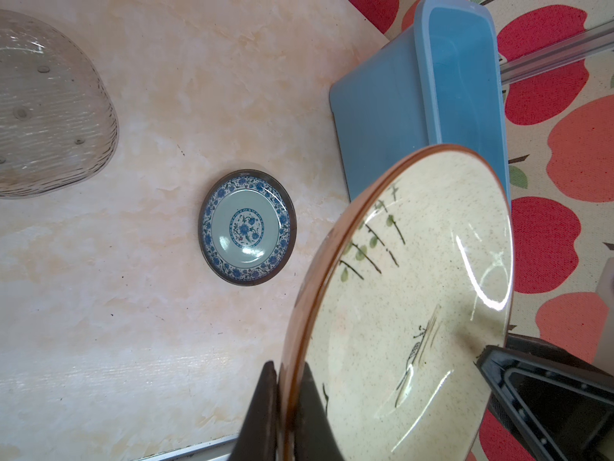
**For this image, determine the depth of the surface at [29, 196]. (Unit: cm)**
I'd estimate 22.3 centimeters.

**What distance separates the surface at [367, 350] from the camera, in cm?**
Roughly 14.1 centimeters.

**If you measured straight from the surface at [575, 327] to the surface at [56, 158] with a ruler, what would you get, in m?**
~0.816 meters

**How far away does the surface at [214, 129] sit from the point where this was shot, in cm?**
About 33.4 centimeters from the camera.

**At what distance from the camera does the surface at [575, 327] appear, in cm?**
The surface at [575, 327] sits about 51.2 centimeters away.

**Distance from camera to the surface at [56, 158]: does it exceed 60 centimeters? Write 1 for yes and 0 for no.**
0

